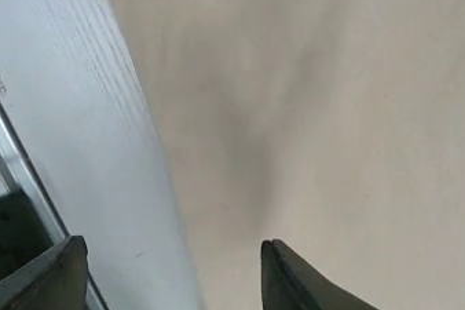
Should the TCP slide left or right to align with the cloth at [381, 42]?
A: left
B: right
B

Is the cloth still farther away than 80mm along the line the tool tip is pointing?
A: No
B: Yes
B

